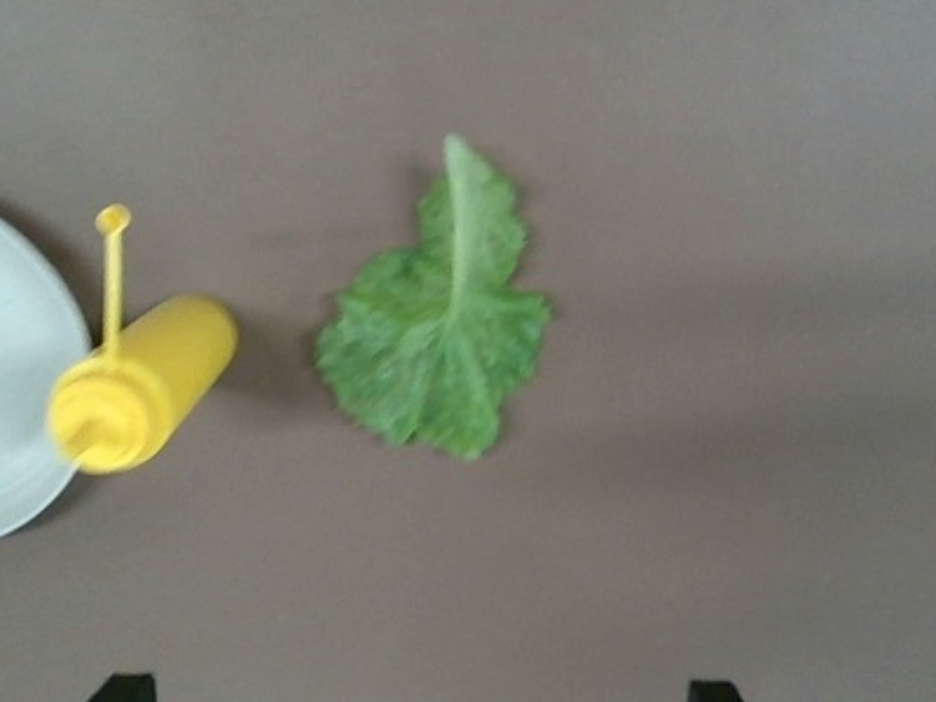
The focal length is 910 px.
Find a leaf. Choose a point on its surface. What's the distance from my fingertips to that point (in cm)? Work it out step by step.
Where the fingertips would meet: pixel (430, 701), depth ≈ 16.4 cm
Leaf: pixel (429, 342), depth ≈ 47.6 cm
Forward = object depth − fingertip depth = 47.6 − 16.4 = 31.2 cm
Right of the fingertips ≈ -2.1 cm
Down from the fingertips ≈ -7.5 cm
Total distance = √(forward² + right² + down²) = √(31.2² + (-2.1)² + (-7.5)²) = 32.2 cm
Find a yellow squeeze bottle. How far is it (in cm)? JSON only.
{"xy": [118, 403], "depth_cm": 34.3}
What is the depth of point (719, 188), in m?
0.49
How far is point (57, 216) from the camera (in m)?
0.47
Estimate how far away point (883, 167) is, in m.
0.49
